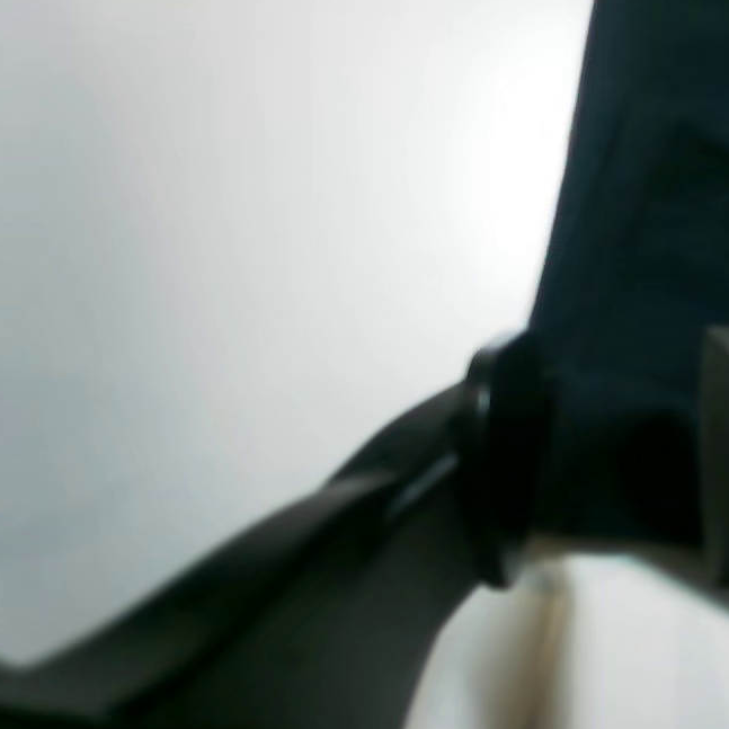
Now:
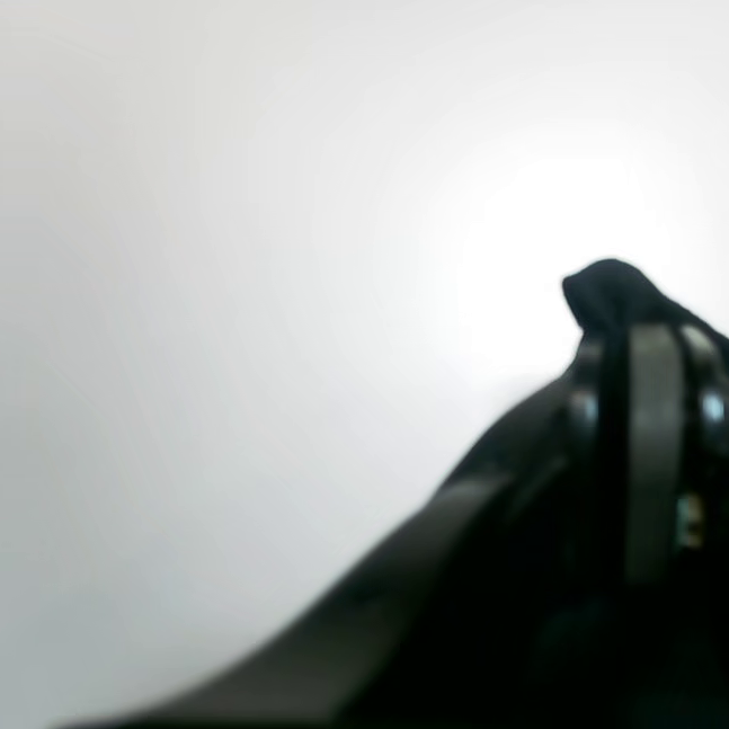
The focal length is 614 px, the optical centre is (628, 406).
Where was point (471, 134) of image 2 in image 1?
out of view
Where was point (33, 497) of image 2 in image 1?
out of view
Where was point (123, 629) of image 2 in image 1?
out of view
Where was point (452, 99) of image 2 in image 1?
out of view
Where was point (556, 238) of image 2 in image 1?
out of view
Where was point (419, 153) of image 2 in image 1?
out of view
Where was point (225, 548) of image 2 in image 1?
out of view
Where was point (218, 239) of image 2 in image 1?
out of view
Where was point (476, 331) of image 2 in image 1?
out of view
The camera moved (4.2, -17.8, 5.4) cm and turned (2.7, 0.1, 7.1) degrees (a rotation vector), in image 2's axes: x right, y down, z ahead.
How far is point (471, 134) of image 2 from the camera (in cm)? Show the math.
In image 1: out of view, so can't triangulate
Depth by eye ≈ 18.0 cm
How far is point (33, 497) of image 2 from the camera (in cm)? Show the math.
In image 1: out of view, so can't triangulate
Depth by eye ≈ 14.7 cm
